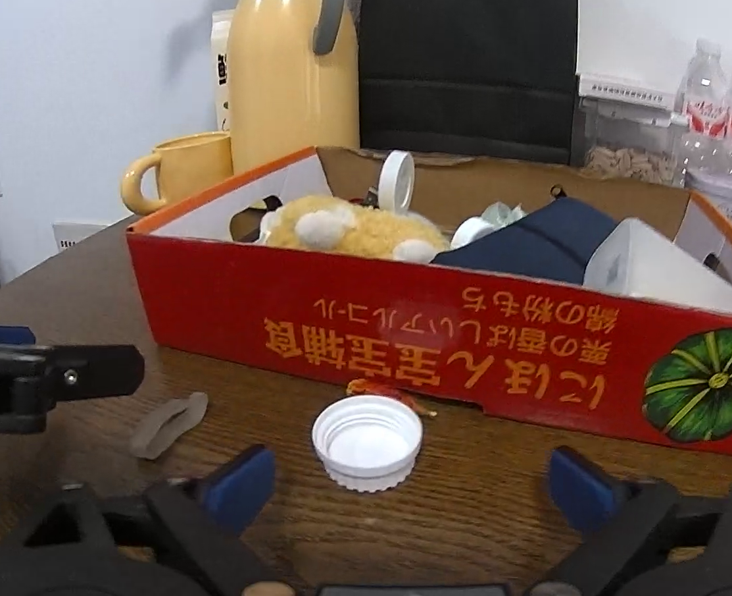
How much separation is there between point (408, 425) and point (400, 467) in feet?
0.056

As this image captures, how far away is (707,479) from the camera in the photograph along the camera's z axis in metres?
0.156

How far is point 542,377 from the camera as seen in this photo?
7.19 inches

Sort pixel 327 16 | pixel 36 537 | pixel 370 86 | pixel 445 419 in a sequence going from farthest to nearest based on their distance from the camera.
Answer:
1. pixel 370 86
2. pixel 327 16
3. pixel 445 419
4. pixel 36 537

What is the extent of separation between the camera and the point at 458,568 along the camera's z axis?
0.139 metres

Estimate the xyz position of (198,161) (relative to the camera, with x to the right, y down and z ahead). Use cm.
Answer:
(-17.9, -14.6, 48.5)

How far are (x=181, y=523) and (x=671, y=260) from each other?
0.198 metres

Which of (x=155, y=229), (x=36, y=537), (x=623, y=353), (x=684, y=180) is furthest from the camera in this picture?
(x=684, y=180)

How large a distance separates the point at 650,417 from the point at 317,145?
387 millimetres

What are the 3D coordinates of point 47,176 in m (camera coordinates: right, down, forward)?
(-0.842, -0.330, 1.060)

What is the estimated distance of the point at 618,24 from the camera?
1.570 feet

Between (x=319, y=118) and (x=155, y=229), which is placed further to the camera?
(x=319, y=118)

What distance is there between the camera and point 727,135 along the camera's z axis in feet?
1.420

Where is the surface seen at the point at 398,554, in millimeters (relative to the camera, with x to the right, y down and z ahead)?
(10, 84, 146)

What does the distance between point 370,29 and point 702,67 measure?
0.399 metres

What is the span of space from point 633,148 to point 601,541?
0.482 m

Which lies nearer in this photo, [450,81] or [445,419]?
[445,419]

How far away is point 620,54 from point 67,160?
3.778 ft

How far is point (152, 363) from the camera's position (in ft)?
0.832

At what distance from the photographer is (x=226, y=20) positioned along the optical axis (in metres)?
0.526

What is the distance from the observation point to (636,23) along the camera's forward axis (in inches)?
18.38

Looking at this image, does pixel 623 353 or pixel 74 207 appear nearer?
pixel 623 353

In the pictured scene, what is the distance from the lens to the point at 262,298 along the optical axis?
0.216 m
